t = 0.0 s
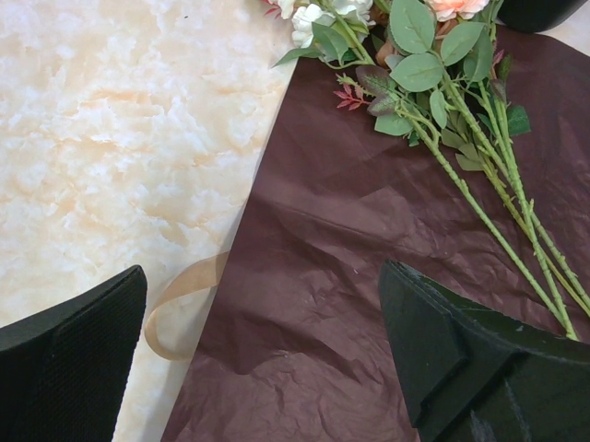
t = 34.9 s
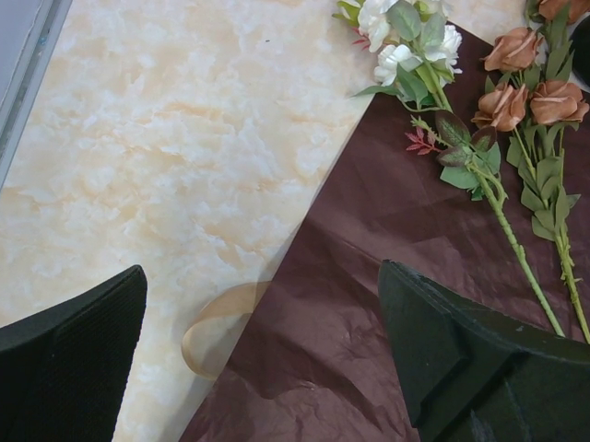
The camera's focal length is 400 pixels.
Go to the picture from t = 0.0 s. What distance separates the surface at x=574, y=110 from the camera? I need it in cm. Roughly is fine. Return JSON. {"answer_cm": 42}
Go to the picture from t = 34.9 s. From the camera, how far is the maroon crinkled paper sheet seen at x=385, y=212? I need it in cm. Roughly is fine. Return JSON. {"answer_cm": 37}
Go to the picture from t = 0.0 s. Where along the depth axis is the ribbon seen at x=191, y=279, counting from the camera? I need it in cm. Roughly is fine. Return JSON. {"answer_cm": 34}
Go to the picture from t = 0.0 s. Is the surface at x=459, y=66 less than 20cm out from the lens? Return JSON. {"answer": false}
